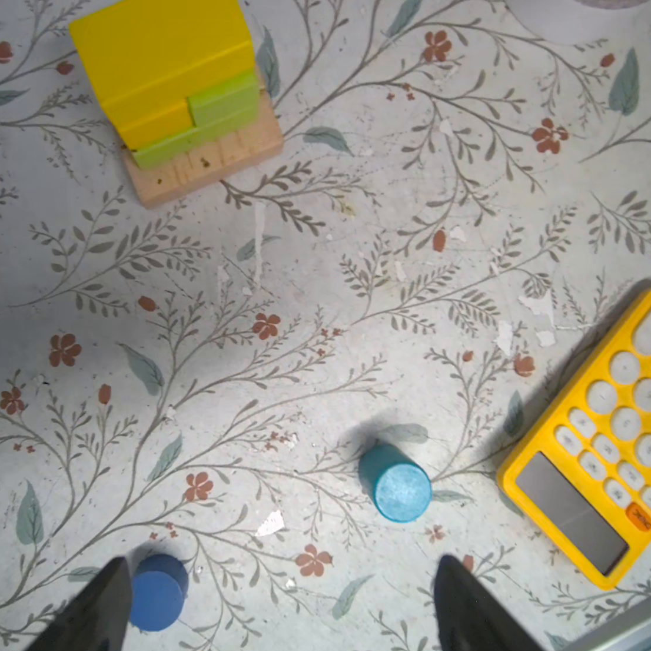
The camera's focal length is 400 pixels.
Suppose you stand behind the camera facing the same way. Which shoulder, left or right, is the wood block tower at (182,92) farther from?
Right
Relative to the dark blue cylinder at (158,592), is steering to the right a move toward or away from it?
Away from
A graduated filter darkens the photo progressively toward its bottom edge. Which of the dark blue cylinder at (158,592) or the wood block tower at (182,92) gets darkened more?
The dark blue cylinder
Which of the wood block tower at (182,92) or the teal cylinder at (395,483) survives longer if the picture is cropped downward from its top?
The teal cylinder
Drawing a vertical divider line midway between the wood block tower at (182,92) and the teal cylinder at (395,483), which side of it is the wood block tower at (182,92) on, left or right?
Left
